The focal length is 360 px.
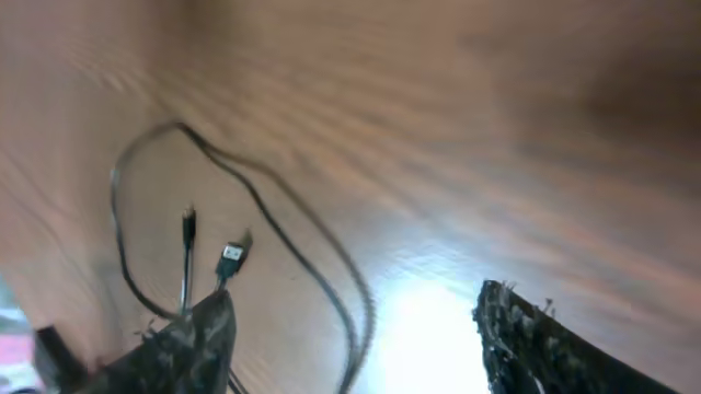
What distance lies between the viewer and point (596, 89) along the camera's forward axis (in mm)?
144

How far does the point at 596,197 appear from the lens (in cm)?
14.6

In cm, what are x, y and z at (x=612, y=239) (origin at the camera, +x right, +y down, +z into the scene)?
(10.8, 1.8, 14.4)

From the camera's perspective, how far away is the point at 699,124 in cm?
12.8

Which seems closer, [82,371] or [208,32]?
[208,32]

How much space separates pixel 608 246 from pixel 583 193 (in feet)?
0.08

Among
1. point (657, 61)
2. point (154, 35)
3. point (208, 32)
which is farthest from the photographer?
point (154, 35)

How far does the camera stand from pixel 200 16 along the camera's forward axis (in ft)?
0.94

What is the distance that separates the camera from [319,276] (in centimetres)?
23.2

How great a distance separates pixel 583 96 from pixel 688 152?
0.134 feet

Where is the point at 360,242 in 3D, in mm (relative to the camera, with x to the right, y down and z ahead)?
(8, 28, 212)

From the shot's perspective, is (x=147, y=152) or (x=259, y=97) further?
(x=147, y=152)

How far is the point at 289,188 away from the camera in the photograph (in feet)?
0.79

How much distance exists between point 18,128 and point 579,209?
0.77 metres

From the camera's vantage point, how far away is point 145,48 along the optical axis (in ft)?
1.10

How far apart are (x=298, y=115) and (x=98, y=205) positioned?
0.33 meters

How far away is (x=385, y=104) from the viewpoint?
19.8cm

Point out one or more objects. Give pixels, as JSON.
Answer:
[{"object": "cable", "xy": [263, 197]}]
